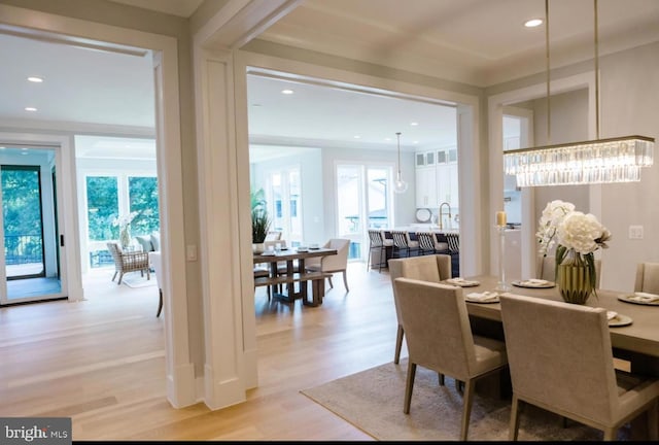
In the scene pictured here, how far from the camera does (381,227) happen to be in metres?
10.6

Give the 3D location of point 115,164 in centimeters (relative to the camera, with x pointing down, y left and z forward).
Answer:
(-138, 507, 1069)

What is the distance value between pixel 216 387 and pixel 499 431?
177 centimetres

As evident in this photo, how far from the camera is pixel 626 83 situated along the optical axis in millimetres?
3818

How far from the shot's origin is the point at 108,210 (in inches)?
423

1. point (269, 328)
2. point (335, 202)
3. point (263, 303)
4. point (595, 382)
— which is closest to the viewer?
point (595, 382)

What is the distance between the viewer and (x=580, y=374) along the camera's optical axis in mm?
2008

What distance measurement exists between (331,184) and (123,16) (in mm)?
7097

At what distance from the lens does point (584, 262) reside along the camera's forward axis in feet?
8.71

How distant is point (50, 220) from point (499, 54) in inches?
261

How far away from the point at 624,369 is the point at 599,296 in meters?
1.07

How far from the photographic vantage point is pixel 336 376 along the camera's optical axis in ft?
11.5

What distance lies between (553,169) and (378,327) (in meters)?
2.55

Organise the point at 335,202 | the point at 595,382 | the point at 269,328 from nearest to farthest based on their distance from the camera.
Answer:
the point at 595,382 → the point at 269,328 → the point at 335,202

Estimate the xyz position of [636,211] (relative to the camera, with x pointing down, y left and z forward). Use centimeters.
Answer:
(-9, -262, 384)

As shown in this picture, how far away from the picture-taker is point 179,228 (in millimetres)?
3006

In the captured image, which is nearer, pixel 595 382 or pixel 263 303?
pixel 595 382

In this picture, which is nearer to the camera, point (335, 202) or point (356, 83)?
point (356, 83)

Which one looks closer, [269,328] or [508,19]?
[508,19]

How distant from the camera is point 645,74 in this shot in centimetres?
371

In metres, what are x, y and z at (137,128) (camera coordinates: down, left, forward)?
(-1.49, 3.05, 7.14)

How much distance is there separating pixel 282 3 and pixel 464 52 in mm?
2483

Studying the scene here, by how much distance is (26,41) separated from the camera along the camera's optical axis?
351cm
